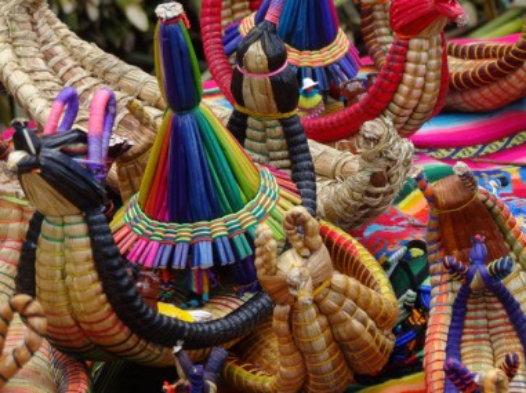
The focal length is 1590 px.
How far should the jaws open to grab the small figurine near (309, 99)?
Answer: 1.5 cm.
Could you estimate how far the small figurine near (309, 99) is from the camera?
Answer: 102.1 cm.
